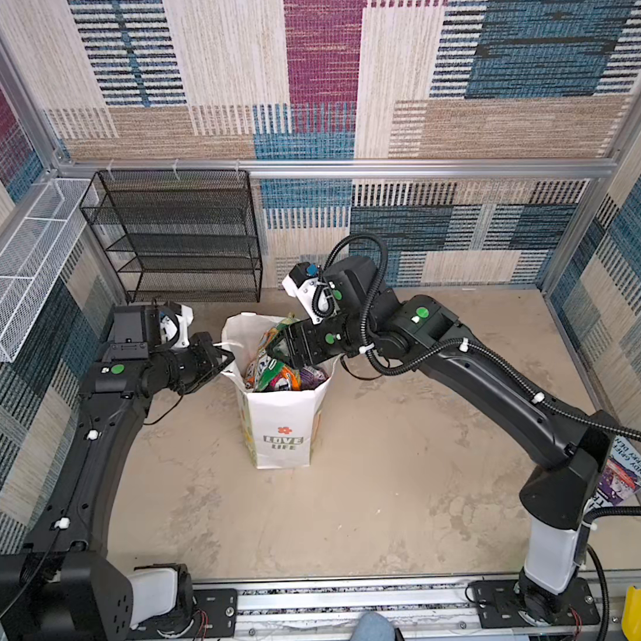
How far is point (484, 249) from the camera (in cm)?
120.0
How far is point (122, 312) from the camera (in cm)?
59.1
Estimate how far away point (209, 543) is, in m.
0.820
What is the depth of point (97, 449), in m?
0.471
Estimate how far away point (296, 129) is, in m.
0.925
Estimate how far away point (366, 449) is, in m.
0.933
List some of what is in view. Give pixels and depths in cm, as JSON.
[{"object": "black wire shelf rack", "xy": [170, 235], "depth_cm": 112.9}]
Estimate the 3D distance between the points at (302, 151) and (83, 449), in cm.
75.1
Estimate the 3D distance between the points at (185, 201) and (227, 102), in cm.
26.6
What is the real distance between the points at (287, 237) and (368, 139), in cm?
32.0
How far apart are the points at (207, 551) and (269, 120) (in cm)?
84.8
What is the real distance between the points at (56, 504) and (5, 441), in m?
0.481
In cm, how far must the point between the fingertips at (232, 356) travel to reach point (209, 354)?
10.3
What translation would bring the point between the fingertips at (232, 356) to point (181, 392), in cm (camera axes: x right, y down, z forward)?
-7.1, 5.6, -6.6
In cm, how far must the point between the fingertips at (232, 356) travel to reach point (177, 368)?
14.5
